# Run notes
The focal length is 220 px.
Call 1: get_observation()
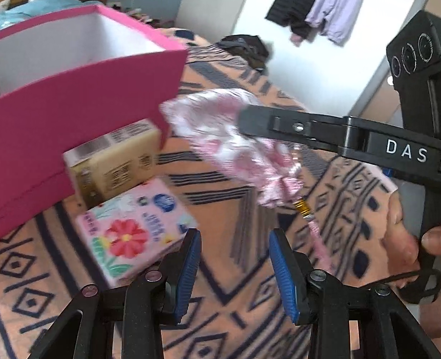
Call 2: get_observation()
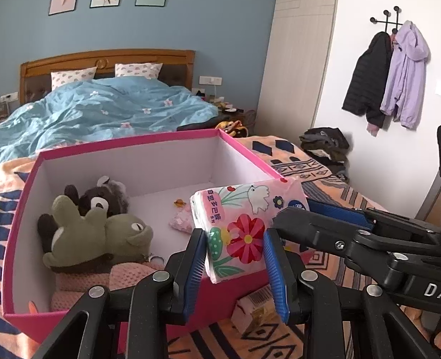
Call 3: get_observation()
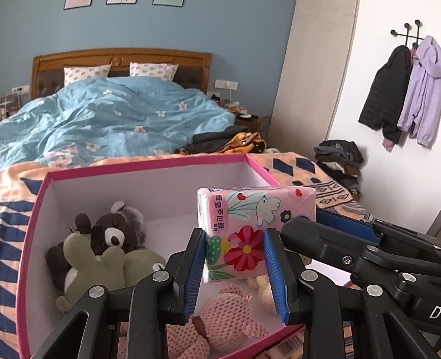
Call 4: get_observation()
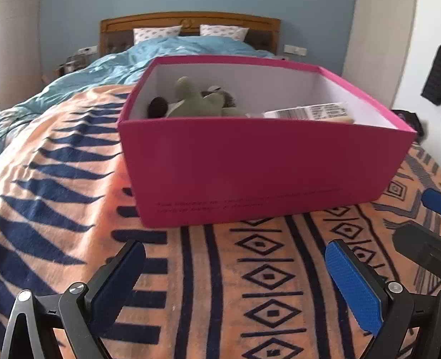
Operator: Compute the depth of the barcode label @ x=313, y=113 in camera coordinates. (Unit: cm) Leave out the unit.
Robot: 15.7
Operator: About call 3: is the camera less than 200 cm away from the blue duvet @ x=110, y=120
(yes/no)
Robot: yes
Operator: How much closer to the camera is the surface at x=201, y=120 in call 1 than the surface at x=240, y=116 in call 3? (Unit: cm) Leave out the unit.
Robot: 188.5
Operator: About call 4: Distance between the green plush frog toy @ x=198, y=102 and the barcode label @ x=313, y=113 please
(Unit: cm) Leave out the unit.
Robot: 12.6
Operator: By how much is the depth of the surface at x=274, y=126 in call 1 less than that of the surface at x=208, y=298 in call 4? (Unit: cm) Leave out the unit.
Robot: 3.8
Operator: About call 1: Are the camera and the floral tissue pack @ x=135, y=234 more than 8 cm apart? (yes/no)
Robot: yes
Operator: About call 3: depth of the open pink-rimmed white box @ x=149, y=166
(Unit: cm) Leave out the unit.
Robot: 27.7
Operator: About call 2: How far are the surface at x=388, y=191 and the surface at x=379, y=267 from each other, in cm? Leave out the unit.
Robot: 156.3
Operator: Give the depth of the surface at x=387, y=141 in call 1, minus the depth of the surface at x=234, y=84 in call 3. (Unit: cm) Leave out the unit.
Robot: -205.3
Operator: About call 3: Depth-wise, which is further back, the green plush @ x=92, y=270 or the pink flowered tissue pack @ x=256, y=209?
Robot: green plush
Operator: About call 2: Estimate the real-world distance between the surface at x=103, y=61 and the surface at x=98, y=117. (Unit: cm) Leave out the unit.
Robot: 101.8
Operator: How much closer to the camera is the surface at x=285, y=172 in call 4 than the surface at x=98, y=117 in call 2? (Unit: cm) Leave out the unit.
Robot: 82.4
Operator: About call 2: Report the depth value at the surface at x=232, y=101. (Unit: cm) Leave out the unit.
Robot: 232.1
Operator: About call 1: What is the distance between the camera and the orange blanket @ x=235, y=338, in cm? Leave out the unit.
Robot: 12.6
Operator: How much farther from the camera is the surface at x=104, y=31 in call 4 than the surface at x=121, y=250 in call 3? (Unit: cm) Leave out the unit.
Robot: 141.3
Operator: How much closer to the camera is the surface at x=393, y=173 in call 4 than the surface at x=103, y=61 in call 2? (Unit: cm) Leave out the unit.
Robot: 136.2
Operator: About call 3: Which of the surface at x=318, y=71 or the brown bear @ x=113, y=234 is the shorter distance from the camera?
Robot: brown bear @ x=113, y=234
